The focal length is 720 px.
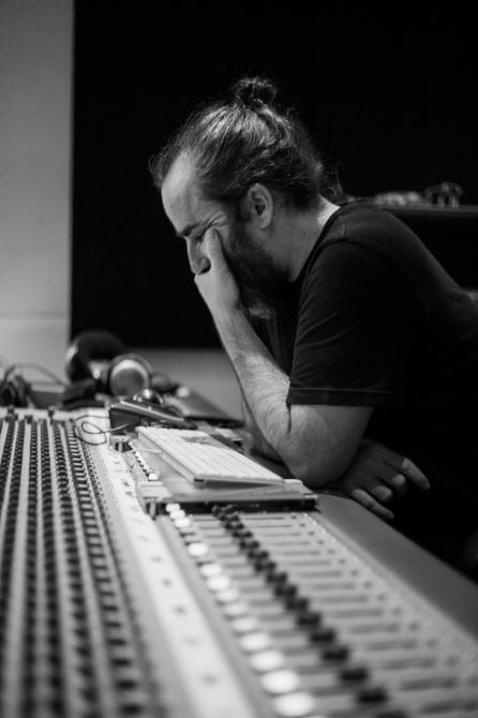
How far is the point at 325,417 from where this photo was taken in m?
1.23

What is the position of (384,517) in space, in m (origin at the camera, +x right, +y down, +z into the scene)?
(0.25, 0.27, 1.25)

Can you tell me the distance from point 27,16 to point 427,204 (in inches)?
82.7

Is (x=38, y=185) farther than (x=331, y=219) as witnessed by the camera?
Yes

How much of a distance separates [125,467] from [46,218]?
8.95 feet

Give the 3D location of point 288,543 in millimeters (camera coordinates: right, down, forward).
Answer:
(55, 205, 804)

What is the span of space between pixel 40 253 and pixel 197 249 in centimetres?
229

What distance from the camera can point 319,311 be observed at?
4.23 feet

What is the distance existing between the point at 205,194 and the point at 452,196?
238 centimetres

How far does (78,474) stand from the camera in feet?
3.52

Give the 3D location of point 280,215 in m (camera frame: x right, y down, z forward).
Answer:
(0.09, -0.30, 1.51)

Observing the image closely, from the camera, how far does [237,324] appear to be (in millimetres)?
1502

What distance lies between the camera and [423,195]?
3.66 m

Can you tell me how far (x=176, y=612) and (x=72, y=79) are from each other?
3359 mm

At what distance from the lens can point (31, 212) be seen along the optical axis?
143 inches

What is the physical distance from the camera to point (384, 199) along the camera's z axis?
3156 millimetres

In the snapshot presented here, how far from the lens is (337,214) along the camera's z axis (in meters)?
1.48

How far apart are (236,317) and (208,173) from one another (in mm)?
302

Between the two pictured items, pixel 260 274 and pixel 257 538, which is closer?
pixel 257 538

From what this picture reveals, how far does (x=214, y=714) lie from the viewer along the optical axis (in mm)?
446

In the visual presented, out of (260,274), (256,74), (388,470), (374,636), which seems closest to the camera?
(374,636)

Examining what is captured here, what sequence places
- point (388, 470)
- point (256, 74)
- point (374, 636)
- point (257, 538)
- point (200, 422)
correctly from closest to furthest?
point (374, 636)
point (257, 538)
point (388, 470)
point (200, 422)
point (256, 74)

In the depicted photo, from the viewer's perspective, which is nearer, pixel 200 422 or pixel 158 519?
pixel 158 519
